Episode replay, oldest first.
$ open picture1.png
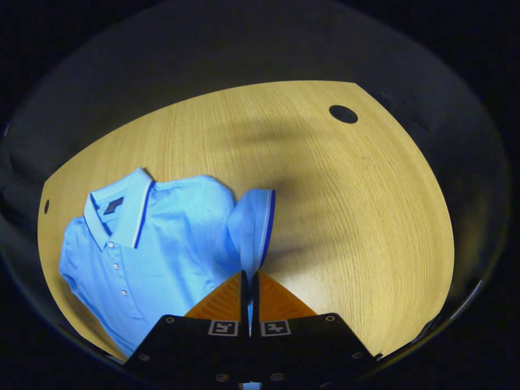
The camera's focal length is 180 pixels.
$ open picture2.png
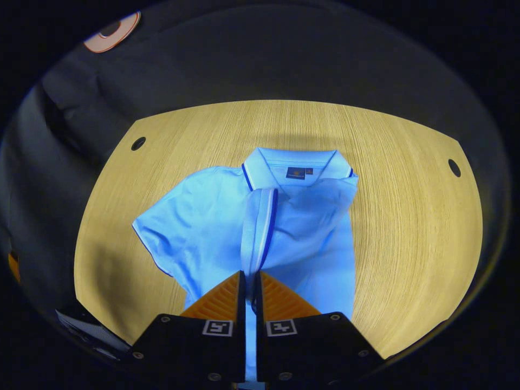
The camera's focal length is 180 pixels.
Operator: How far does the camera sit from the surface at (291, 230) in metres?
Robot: 0.207 meters.
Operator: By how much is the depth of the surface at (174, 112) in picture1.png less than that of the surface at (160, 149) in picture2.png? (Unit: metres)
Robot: 0.085 meters.
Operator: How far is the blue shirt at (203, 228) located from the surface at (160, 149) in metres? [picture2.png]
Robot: 0.272 meters.
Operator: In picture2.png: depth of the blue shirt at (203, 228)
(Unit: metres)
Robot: 0.252 meters.
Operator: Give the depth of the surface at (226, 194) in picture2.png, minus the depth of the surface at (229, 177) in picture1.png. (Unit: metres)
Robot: 0.056 meters.
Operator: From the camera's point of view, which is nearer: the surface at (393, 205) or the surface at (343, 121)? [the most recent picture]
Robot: The surface at (393, 205).
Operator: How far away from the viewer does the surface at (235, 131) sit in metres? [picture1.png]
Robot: 0.244 meters.
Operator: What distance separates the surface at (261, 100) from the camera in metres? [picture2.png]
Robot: 0.400 meters.
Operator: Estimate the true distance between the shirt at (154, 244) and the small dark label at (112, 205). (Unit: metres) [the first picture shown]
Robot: 0.106 meters.
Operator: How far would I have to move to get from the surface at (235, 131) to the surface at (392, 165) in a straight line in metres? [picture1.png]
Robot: 0.254 meters.
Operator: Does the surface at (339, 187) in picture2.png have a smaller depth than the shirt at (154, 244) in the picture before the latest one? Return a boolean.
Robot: False
